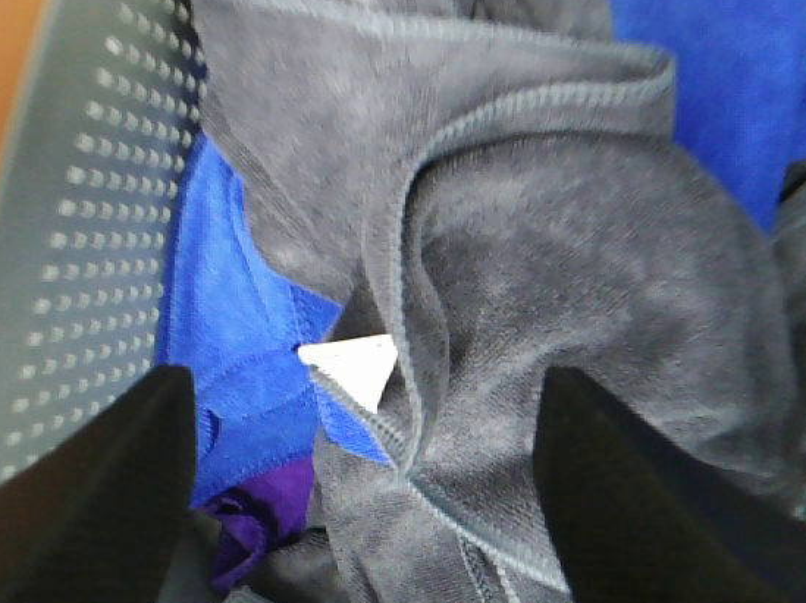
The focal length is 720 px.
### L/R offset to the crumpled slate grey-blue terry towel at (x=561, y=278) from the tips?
Right 6 centimeters.

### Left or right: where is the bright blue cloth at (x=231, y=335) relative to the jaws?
Left.

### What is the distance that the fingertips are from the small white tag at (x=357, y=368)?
About 8 centimeters.

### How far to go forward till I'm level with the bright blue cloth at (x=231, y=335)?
About 16 centimeters.

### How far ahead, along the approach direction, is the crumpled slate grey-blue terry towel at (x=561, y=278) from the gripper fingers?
About 9 centimeters.

